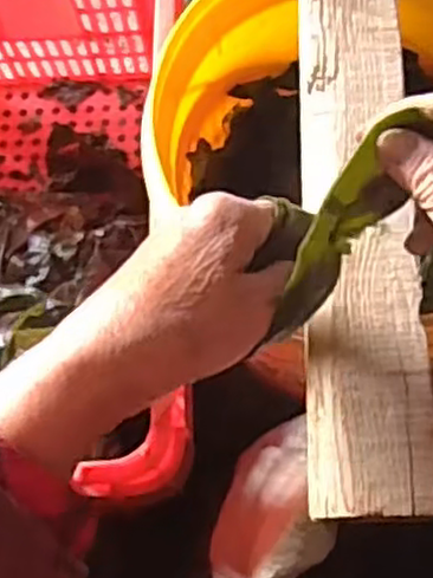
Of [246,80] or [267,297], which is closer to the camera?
[267,297]

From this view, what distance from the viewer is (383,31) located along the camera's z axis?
19.63 inches

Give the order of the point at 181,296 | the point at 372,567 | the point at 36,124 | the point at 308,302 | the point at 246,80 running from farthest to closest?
the point at 36,124 → the point at 246,80 → the point at 372,567 → the point at 308,302 → the point at 181,296

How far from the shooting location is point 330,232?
0.330m

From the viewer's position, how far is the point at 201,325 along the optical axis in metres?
0.300

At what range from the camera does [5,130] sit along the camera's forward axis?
980 mm

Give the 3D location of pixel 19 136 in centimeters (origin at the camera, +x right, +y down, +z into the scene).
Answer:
(-23.6, -18.4, 97.6)

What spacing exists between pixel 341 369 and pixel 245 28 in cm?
35.6

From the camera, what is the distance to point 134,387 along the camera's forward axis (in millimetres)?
296

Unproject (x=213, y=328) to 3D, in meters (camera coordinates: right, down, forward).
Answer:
(-0.001, 0.014, 0.302)

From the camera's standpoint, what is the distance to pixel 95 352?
0.941 ft

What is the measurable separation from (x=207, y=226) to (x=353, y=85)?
0.695 ft

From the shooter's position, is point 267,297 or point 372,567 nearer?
point 267,297

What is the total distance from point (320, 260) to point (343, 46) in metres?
0.219

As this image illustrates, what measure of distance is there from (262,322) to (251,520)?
40.9 centimetres

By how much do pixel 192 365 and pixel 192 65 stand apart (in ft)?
1.173

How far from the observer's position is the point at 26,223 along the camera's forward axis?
2.549 ft

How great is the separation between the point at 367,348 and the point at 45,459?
19.9 centimetres

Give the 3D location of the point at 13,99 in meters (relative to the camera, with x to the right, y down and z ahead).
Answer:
(-0.248, -0.232, 0.989)

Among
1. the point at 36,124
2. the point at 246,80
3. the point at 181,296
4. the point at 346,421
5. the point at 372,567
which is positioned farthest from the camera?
the point at 36,124

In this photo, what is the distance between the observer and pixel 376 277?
0.441 metres

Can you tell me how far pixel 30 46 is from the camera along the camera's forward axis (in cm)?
92.7

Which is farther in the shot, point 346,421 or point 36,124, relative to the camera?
point 36,124
